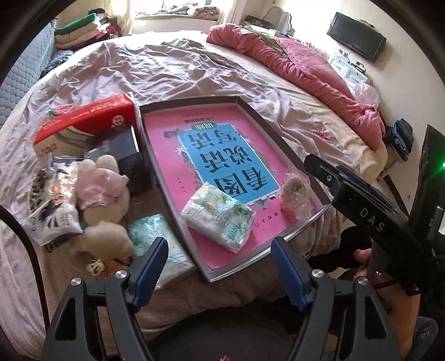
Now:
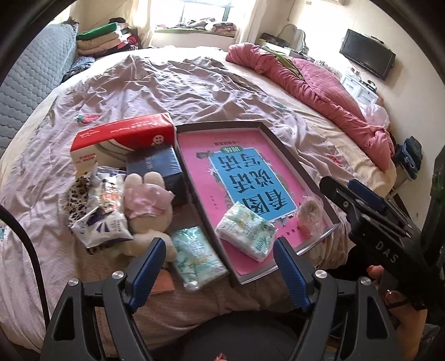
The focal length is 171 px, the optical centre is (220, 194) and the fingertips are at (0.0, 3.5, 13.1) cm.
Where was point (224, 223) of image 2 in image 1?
[190, 208]
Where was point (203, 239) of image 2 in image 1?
[165, 228]
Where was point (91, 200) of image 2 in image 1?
[45, 193]
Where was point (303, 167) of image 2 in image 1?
[286, 142]
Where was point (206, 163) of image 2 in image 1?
[174, 142]
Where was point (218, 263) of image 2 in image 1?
[182, 257]
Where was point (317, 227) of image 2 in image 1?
[304, 209]
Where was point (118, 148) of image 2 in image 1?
[78, 136]
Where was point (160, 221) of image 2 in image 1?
[112, 210]
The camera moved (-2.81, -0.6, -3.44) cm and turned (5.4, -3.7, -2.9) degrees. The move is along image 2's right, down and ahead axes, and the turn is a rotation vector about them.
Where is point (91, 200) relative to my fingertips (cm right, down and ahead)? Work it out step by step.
Match in image 1: (45, 193)
Lens distortion: too large to triangulate
Estimated depth ~ 14.5 cm
Right of the camera ~ -13.8 cm
Down from the camera ~ 0.6 cm
From the fingertips = (right, down, depth) - fingertips = (-13.8, 0.6, 14.5) - (0.0, 3.5, 13.1) = (-13.8, -2.9, 1.4) cm
Between the fingers? no
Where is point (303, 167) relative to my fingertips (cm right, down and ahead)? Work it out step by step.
Match in image 1: (286, 142)
Lens distortion: small
Without the rotation = (286, 142) rotated by (-5.4, 3.7, 2.9) degrees = (300, 162)
Parallax in y = 162 - 167 = -5 px, too small to triangulate
Estimated depth ~ 31.9 cm
Right of the camera ~ 16.9 cm
Down from the camera ~ -5.6 cm
From the fingertips = (right, down, depth) - fingertips = (16.9, -5.6, 31.9) - (0.0, 3.5, 13.1) = (16.9, -9.1, 18.8) cm
Between the fingers? no
